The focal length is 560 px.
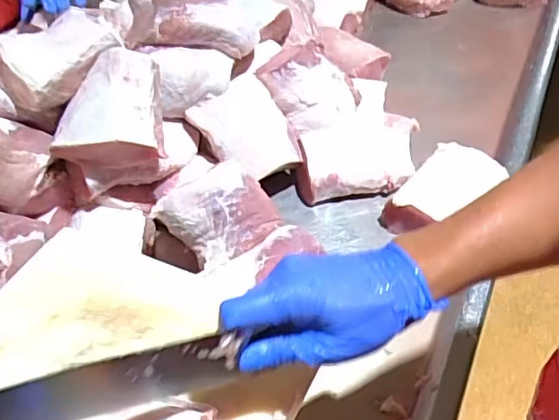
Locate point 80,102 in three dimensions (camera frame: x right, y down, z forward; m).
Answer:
(-0.253, -0.137, 0.703)

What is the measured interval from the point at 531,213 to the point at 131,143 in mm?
470

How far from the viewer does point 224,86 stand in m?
0.801

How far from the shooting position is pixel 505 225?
38.0 centimetres

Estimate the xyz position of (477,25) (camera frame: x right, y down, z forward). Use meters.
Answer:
(0.427, -0.398, 1.204)

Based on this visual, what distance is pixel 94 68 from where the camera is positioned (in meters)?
0.729

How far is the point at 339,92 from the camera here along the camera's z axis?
0.868 m

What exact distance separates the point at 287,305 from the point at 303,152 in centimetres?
48.9

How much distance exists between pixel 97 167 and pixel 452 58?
0.732 meters

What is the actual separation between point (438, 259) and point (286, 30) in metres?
0.649

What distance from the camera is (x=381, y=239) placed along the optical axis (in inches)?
30.51

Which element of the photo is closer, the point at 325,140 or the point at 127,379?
the point at 127,379

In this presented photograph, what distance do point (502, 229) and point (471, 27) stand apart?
94.9 cm

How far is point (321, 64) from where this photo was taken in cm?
84.8

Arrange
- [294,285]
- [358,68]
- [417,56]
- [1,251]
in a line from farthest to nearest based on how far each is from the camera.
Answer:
[417,56]
[358,68]
[1,251]
[294,285]

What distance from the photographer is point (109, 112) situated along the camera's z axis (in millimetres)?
689

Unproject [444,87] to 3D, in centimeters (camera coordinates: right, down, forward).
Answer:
(30.3, -22.7, 103.1)

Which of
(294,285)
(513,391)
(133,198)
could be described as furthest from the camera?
(513,391)

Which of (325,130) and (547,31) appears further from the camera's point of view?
(547,31)

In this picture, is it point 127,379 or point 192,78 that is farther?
point 192,78

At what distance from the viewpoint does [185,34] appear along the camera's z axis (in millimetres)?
773

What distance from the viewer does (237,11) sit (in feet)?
2.723

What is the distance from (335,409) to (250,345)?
0.284m
